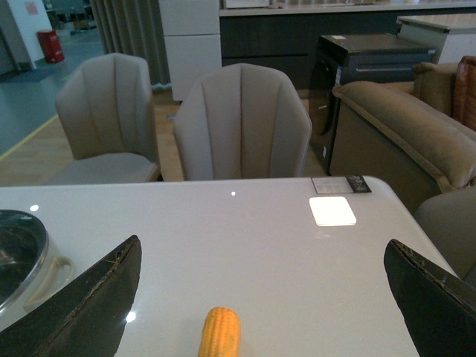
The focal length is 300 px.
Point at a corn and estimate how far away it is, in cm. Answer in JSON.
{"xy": [221, 333], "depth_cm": 36.5}
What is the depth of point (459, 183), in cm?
91.0
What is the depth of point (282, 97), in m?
0.996
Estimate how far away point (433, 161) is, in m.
0.997
